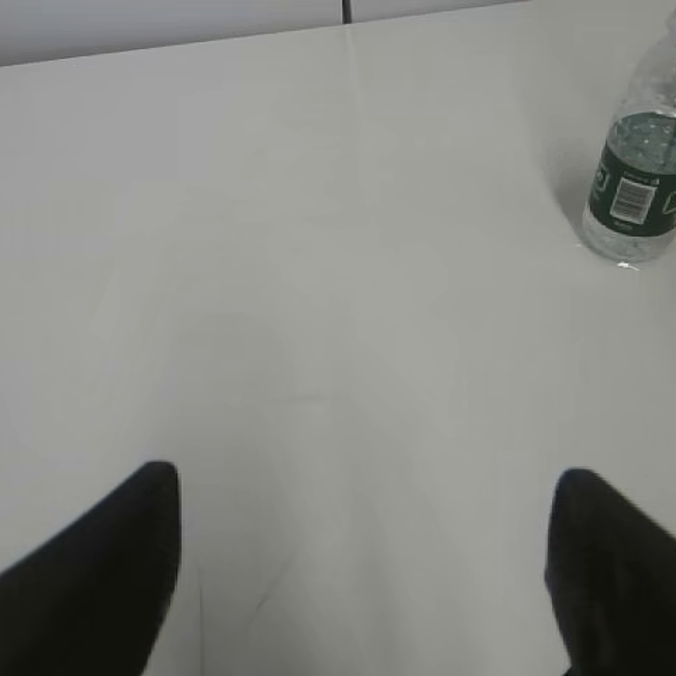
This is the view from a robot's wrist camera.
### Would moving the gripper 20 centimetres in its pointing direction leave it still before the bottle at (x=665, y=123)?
Yes.

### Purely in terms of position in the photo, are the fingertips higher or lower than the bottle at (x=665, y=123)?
Lower.

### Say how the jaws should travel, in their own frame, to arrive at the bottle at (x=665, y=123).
Right: 6.8 inches / up: 1.2 inches / forward: 12.4 inches.

